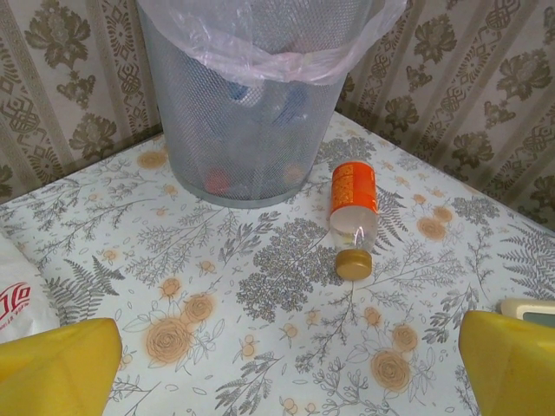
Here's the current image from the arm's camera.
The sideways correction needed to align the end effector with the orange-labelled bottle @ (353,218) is 84 millimeters right.
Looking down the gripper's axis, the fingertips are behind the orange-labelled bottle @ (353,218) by 287 millimeters.
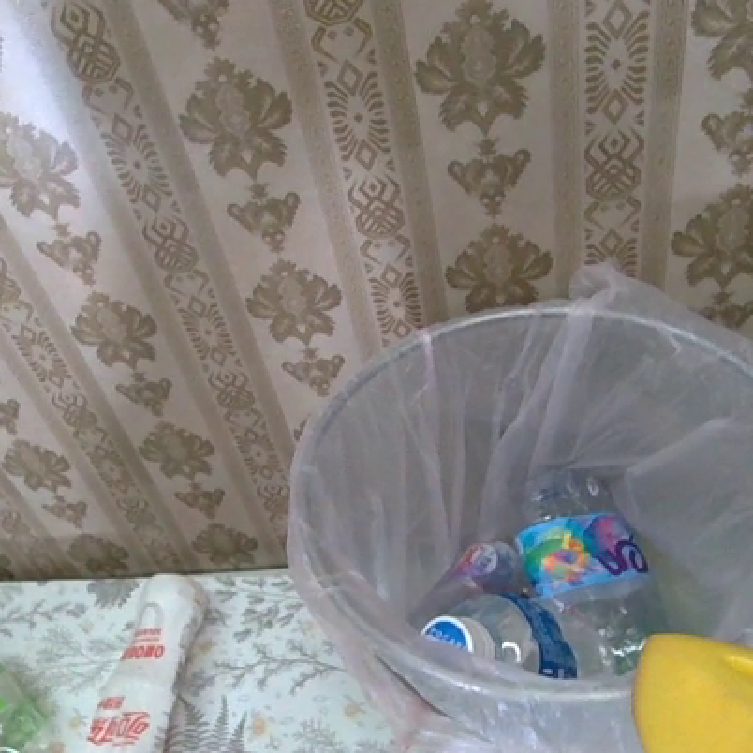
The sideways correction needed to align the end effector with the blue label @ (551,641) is 129 millimeters right.
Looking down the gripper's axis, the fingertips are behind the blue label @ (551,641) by 210 millimeters.
